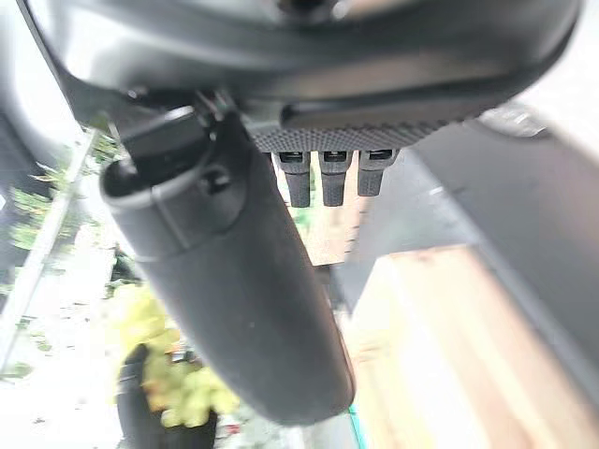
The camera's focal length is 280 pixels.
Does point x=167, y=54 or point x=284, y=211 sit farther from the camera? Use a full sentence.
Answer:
Checking point x=167, y=54 against point x=284, y=211, the farther from the camera turns out to be point x=284, y=211.
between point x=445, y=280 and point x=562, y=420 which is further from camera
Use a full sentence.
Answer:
Checking point x=445, y=280 against point x=562, y=420, the farther from the camera turns out to be point x=445, y=280.
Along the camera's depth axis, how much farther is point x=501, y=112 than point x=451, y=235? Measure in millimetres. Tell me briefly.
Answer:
The extra depth of point x=501, y=112 over point x=451, y=235 is 230 mm.
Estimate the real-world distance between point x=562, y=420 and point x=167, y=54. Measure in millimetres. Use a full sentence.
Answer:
Measured point to point, point x=562, y=420 and point x=167, y=54 are 465 mm apart.
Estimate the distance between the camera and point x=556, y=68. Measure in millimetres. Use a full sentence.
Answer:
In this image, the depth of point x=556, y=68 is roughly 631 mm.
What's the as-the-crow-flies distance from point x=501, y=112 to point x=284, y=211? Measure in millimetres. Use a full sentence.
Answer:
Measured in 3D, the distance from point x=501, y=112 to point x=284, y=211 is 863 mm.
